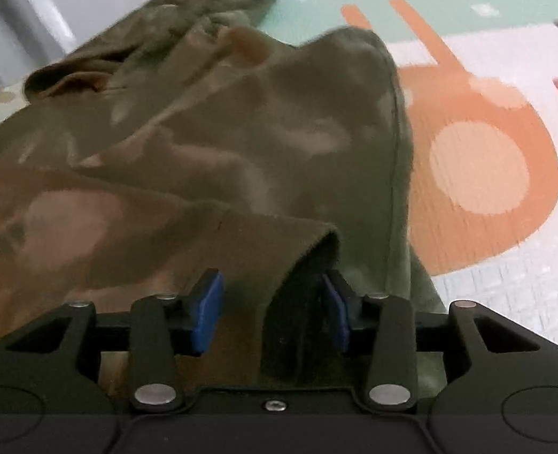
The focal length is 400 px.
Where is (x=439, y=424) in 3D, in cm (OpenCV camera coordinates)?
(2.3, 2.9, 4.9)

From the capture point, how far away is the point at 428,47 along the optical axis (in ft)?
1.003

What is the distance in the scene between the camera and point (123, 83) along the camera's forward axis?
0.353 metres

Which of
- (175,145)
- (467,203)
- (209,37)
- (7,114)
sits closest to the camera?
(467,203)

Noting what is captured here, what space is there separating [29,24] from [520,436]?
1.493 metres

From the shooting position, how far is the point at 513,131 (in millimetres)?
227

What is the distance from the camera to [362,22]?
0.356 metres

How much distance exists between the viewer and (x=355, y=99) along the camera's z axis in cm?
22.5

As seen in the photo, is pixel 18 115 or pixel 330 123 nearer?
pixel 330 123

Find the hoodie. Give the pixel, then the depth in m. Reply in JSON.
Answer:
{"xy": [180, 144], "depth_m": 0.250}

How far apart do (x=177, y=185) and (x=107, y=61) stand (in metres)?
0.247

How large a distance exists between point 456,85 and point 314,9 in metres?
0.212

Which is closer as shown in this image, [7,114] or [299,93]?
[299,93]

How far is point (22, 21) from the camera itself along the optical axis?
3.300ft

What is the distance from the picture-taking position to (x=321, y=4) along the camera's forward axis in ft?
1.322

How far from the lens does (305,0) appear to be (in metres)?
0.419

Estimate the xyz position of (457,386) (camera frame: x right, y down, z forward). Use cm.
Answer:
(2.9, 2.6, 5.7)

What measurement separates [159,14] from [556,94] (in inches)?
17.35
